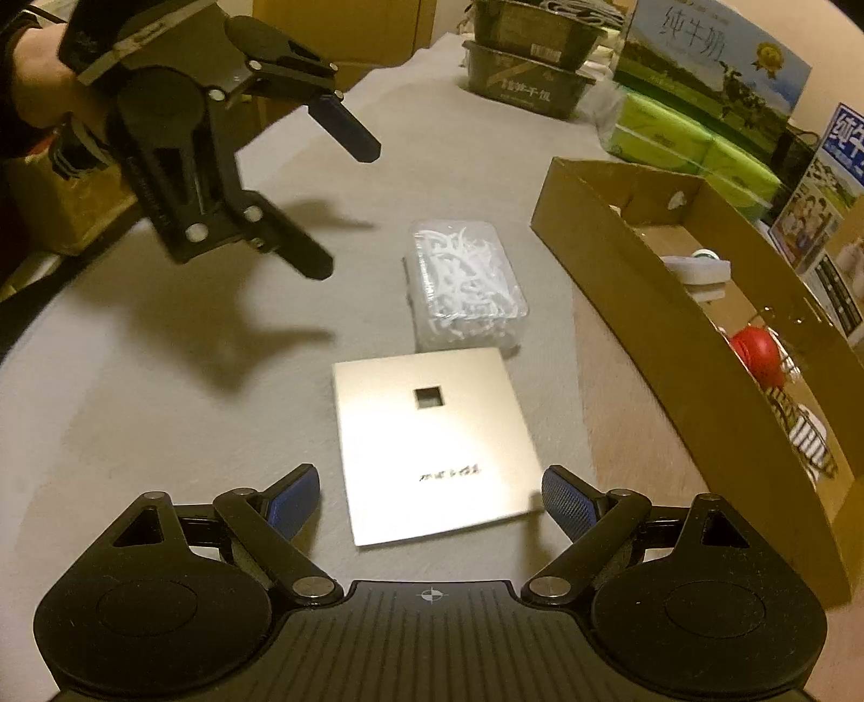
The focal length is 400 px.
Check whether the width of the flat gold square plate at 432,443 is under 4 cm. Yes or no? no
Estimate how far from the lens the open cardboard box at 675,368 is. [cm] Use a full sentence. The range from the camera to the open cardboard box at 675,368 is 19.2 cm.
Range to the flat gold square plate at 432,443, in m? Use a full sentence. The flat gold square plate at 432,443 appears at a camera distance of 0.170 m.
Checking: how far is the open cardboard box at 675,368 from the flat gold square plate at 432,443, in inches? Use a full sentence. Measured point to point, the open cardboard box at 675,368 and the flat gold square plate at 432,443 are 5.5 in apart.
